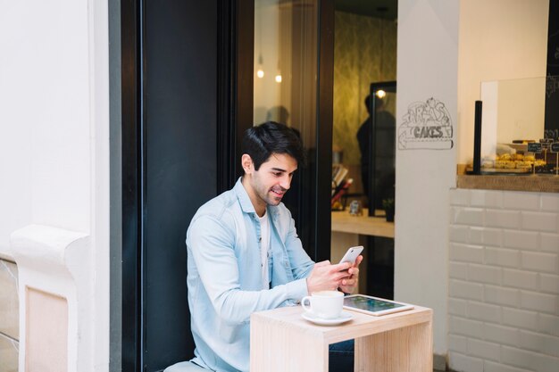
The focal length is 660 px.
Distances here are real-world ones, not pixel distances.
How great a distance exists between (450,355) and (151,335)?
2369mm

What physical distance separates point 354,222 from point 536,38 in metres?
1.86

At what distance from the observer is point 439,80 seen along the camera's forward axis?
4.01 m

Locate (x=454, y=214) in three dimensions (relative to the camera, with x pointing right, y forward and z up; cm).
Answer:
(106, 397, -17)

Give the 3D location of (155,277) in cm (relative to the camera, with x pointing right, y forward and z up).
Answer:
(-43, 228, -32)

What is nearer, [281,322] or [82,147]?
[281,322]

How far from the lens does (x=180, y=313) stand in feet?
7.75

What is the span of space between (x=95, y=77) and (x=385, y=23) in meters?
7.22

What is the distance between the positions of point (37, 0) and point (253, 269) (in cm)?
126

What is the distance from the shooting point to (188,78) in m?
2.37

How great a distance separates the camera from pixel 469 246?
3.91m

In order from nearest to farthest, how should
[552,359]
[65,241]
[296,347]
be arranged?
[296,347], [65,241], [552,359]

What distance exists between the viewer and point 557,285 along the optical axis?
11.6 feet

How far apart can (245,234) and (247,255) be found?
7cm

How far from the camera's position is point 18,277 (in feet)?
8.52

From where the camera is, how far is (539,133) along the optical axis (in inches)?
144

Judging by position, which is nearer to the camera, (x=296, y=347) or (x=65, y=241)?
(x=296, y=347)

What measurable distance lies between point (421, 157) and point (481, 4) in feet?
3.36

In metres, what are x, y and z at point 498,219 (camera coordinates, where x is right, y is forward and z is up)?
(1.26, 3.78, -0.19)

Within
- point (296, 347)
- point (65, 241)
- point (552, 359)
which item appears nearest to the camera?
point (296, 347)

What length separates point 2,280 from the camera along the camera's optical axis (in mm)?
2768

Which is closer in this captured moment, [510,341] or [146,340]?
[146,340]

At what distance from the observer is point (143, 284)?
2232mm
